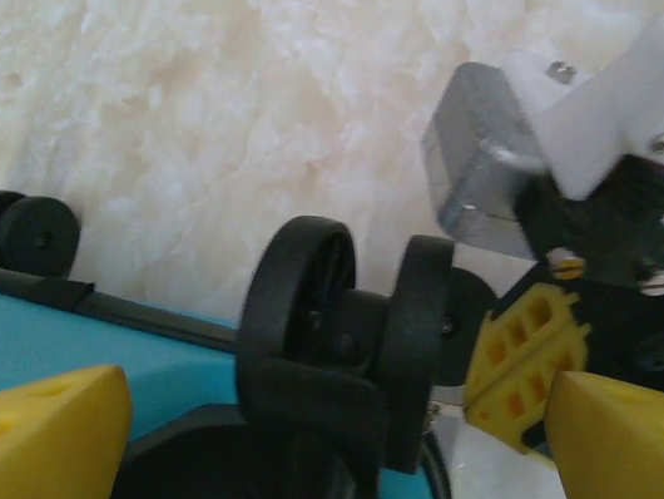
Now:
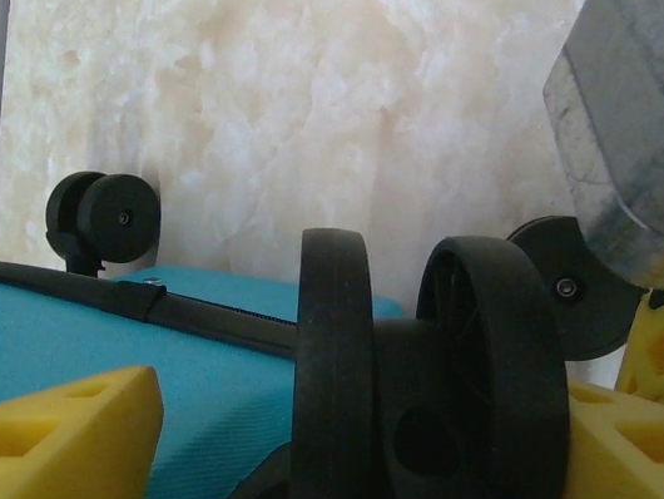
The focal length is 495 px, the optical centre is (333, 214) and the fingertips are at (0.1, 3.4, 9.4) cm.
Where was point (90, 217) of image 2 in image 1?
[8, 233]
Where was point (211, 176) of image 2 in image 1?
[140, 204]
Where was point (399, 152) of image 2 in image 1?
[318, 200]
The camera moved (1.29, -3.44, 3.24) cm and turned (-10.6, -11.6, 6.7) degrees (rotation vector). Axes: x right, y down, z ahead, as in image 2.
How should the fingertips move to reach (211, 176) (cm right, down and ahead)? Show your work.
In image 1: (140, 204)
Lens distortion: small
With the camera's turn undone = (140, 204) rotated by (10.6, 11.6, -6.7) degrees = (241, 130)
Parallax in y = 130 - 176 = -46 px
Pixels from centre = 130 - 214 = -84 px
Depth = (focal length · move down - pixels from centre · move ahead) / parallax = (495 · (-3.44) - (-84) · 3.24) / (-46) = (-1702.8 - (-272.16)) / (-46) = -1430.64 / (-46) = 31.1 cm
Right of the camera = (x - centre x) · depth / focal length = (211 - 333) · 31.1 / 495 = -7.7 cm
Down from the camera = (y - centre y) · depth / focal length = (176 - 214) · 31.1 / 495 = -2.4 cm
Offset = (right, down, depth) - fingertips = (-7.7, -2.4, 31.1) - (0.1, 3.4, 9.4) = (-7.8, -5.8, 21.7) cm
Between the fingers? no
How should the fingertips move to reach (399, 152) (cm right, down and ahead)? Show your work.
In image 1: (318, 200)
Lens distortion: small
With the camera's turn undone = (318, 200) rotated by (10.6, 11.6, -6.7) degrees = (413, 102)
Parallax in y = 102 - 152 = -50 px
Pixels from centre = 102 - 214 = -112 px
Depth = (focal length · move down - pixels from centre · move ahead) / parallax = (495 · (-3.44) - (-112) · 3.24) / (-50) = (-1702.8 - (-362.88)) / (-50) = -1339.92 / (-50) = 26.8 cm
Right of the camera = (x - centre x) · depth / focal length = (399 - 333) · 26.8 / 495 = 3.6 cm
Down from the camera = (y - centre y) · depth / focal length = (152 - 214) · 26.8 / 495 = -3.4 cm
Offset = (right, down, depth) - fingertips = (3.6, -3.4, 26.8) - (0.1, 3.4, 9.4) = (3.5, -6.8, 17.4) cm
Between the fingers? no
